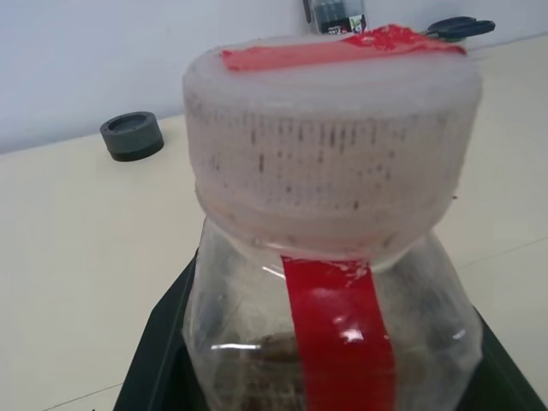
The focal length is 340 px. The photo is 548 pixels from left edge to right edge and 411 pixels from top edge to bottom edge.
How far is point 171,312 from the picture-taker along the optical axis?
0.245 feet

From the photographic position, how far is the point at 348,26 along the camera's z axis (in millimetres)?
450

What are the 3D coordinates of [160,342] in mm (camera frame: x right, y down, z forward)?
(-23, 27, 66)

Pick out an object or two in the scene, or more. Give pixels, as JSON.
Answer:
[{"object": "red label strip", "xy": [337, 334]}]

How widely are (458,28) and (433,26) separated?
0.124 ft

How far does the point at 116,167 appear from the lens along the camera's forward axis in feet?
1.304

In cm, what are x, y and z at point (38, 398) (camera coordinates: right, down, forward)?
(-12.8, 10.4, 18.1)

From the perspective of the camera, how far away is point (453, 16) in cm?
55.5

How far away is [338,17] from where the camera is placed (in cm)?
45.0

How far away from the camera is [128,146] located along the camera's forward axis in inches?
15.56

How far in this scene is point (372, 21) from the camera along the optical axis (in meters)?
0.527

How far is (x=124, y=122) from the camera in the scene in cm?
42.8
